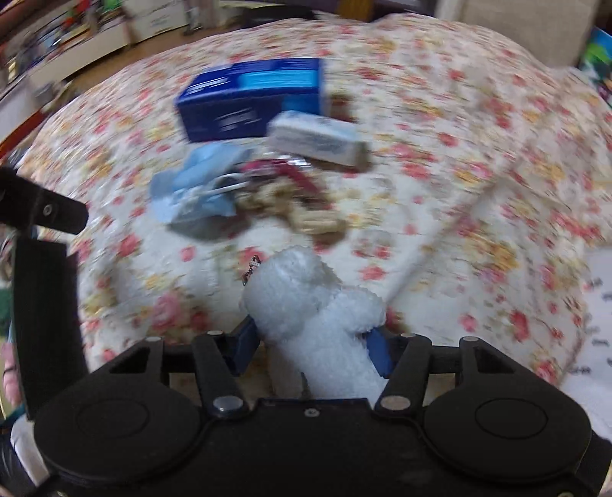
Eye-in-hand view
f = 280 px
Input: Identify whichever of the white plush toy located at (306, 305) and the dark blue tissue box located at (251, 99) lies farther from the camera.
Output: The dark blue tissue box.
Input: Camera-to-small white box located at (317, 137) range, in millimeters?
Output: 215 mm.
Input: In terms of distance to the camera, which is greater: the point at (278, 327) or the point at (114, 219)?
Output: The point at (114, 219).
Input: What is the true 3D distance from the point at (150, 132) to the point at (471, 439), in millimeters?
Output: 391 mm.
Input: Estimate the distance between the camera and the point at (150, 132). I need it in millimeters.
Output: 291 mm.
